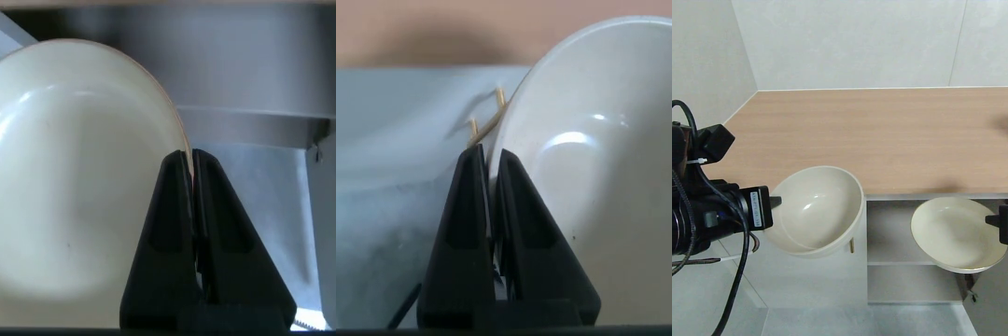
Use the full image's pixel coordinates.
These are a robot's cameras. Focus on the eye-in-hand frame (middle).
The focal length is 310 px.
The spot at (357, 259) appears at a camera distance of 0.799m.
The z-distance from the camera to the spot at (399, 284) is 0.842m.
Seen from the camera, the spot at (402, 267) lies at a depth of 0.847m.
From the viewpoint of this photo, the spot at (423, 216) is 0.887m away.
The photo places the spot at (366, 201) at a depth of 0.818m.
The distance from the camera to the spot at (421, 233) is 0.882m.
